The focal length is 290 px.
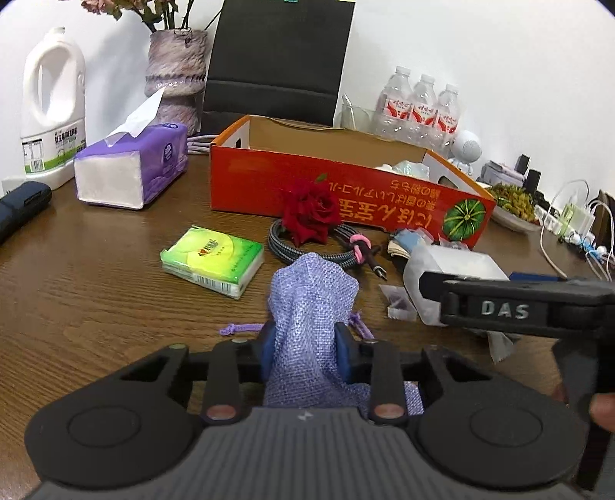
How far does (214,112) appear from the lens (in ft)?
1.58

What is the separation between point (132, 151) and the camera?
232 mm

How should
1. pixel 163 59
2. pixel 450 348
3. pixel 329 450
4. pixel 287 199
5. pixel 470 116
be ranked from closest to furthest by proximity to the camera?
pixel 329 450 < pixel 450 348 < pixel 287 199 < pixel 163 59 < pixel 470 116

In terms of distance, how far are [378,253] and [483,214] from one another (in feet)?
0.50

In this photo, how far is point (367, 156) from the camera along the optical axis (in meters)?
0.48

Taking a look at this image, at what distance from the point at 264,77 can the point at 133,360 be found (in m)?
0.51

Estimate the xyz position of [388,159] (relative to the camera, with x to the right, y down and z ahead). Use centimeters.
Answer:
(14.6, -17.7, 48.1)

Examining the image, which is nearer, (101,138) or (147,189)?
(147,189)

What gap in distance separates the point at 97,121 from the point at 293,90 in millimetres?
565

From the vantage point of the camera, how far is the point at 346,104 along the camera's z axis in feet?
1.90

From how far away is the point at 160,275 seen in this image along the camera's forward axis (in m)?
0.20

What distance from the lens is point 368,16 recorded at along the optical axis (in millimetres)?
461

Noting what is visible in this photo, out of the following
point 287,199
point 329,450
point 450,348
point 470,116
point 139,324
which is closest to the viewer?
point 329,450

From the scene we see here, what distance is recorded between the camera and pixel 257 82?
463 millimetres

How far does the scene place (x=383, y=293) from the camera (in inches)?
8.93

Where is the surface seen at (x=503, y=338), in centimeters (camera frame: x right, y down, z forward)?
(15.6, 6.4, 18.2)

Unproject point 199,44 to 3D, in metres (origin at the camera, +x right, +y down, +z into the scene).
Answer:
(-0.215, -0.428, 0.429)

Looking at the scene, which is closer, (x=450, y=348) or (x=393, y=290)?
(x=450, y=348)

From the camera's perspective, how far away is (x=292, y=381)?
116 millimetres

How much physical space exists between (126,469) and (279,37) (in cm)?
59.0

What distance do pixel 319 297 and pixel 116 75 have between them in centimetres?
79.0

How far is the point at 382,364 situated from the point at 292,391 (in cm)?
4.7

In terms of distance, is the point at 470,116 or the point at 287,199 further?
the point at 470,116
